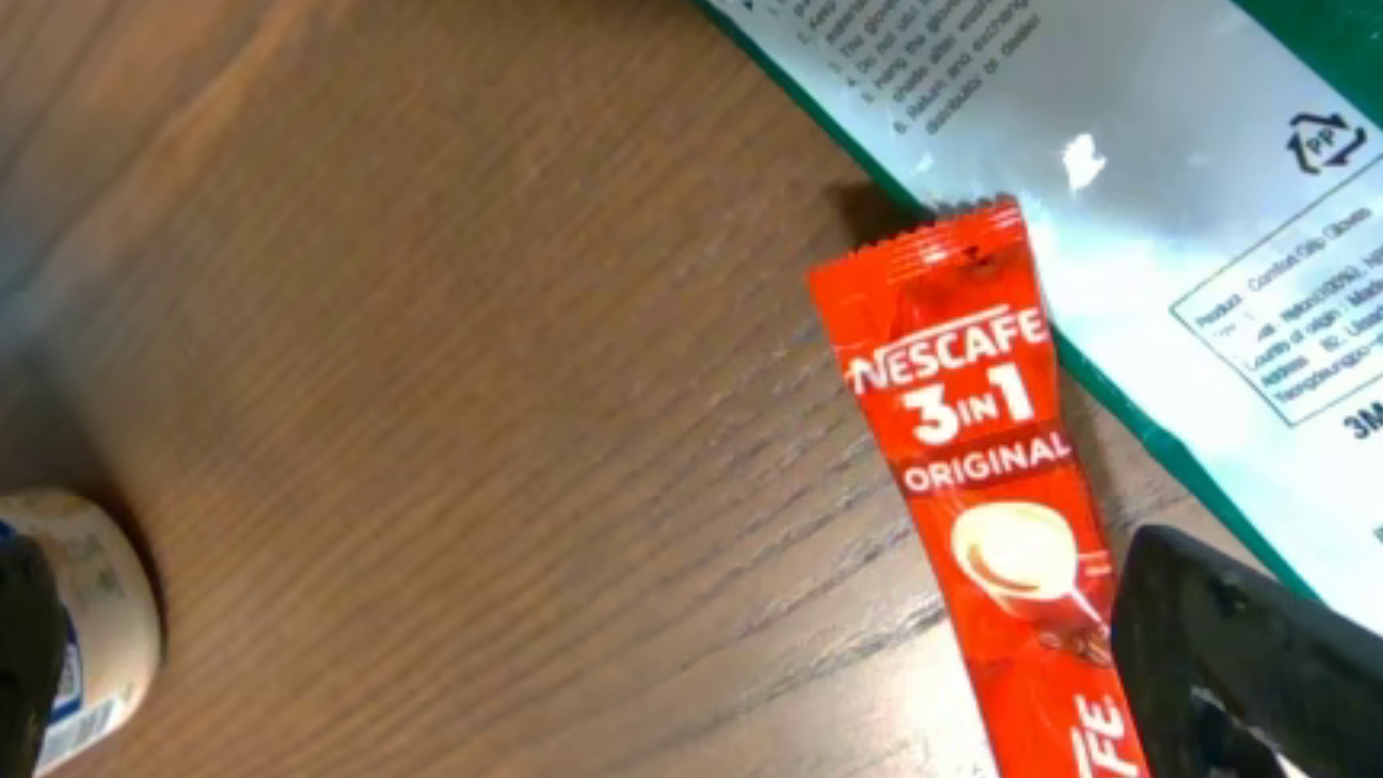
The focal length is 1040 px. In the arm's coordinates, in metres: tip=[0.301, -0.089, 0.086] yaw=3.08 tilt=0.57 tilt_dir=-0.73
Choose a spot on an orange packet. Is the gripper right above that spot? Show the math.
Orange packet: pixel (933, 299)
Where the gripper would land: (824, 405)
Offset right in the image ≈ 0.020 m
Offset up in the image ≈ 0.022 m
Image right, in the arm's axes = (cos(yaw), sin(yaw)) = (cos(3.08), sin(3.08)) = (-0.998, 0.062)
Image up, in the arm's axes = (-sin(yaw), cos(yaw)) = (-0.062, -0.998)
Move = offset right * image right + offset up * image up = 0.020 * (-0.998, 0.062) + 0.022 * (-0.062, -0.998) = (-0.021, -0.021) m
New position = tip + move = (0.301, -0.089) + (-0.021, -0.021) = (0.280, -0.110) m
Distance to move = sqrt((-0.021)^2 + (-0.021)^2) = 0.030 m
Lined up (within 0.02 m)? 0.030 >= 0.02, so no
